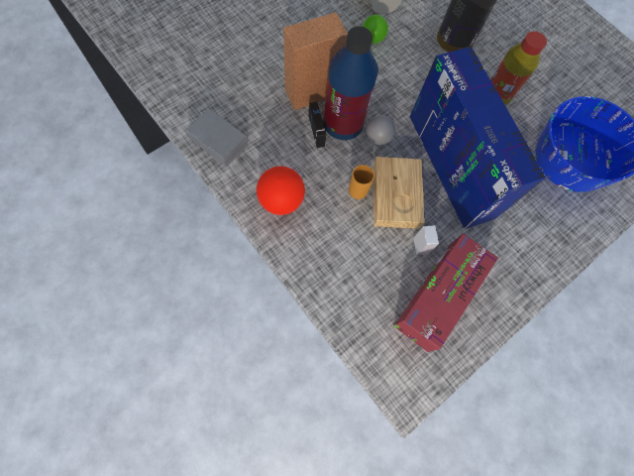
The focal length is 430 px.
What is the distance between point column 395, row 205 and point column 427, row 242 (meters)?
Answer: 0.077
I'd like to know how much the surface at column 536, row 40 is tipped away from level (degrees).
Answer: 0
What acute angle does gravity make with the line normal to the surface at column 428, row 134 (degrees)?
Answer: 90
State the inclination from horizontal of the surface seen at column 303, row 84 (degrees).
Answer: 90
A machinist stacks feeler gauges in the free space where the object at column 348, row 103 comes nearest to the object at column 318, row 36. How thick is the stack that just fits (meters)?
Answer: 0.015
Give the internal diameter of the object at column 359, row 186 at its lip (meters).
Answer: 0.027
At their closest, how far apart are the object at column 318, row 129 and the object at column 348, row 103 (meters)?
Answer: 0.007
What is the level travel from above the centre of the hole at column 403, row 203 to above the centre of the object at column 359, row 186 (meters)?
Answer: 0.067
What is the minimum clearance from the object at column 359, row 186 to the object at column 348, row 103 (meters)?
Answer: 0.070
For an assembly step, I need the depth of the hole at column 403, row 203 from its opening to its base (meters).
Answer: 0.003
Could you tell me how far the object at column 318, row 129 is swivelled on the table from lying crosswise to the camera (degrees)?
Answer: 77
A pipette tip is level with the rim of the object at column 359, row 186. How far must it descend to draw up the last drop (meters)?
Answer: 0.047
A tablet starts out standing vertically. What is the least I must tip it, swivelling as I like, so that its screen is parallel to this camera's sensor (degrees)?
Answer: 71
